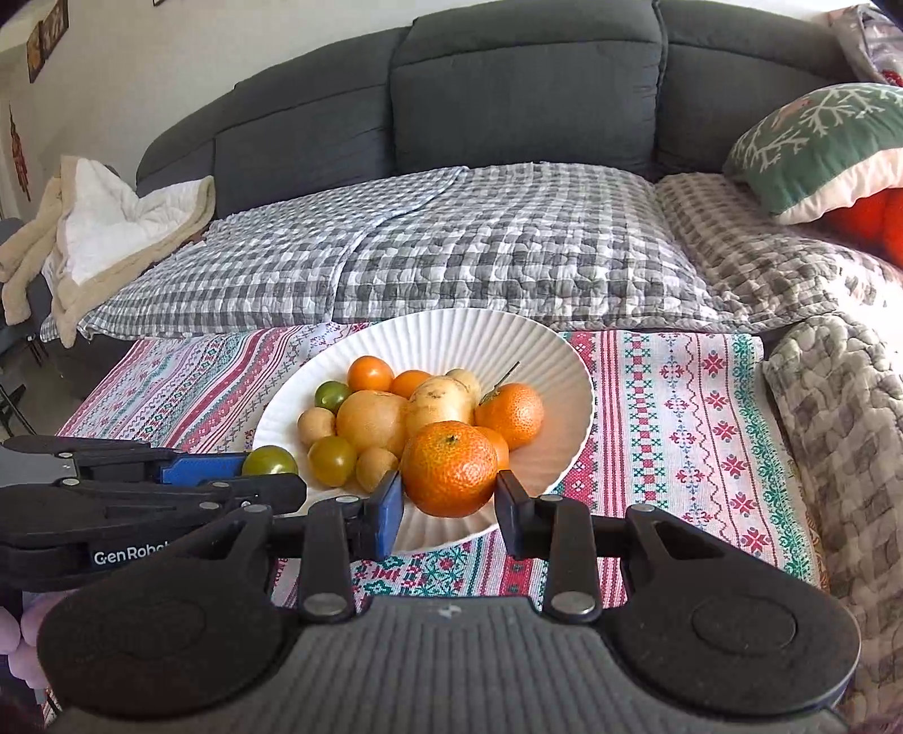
**Could you tell me the width of the orange near column 450, row 464? [cm] Number only.**
3.1

**Which is closest to the camera between the orange near column 450, row 464 and the white ribbed plate near column 478, row 340?**
orange

**If I'm looking through this camera, how far away is the beige blanket near column 101, row 248? [cm] Number only.**
82.9

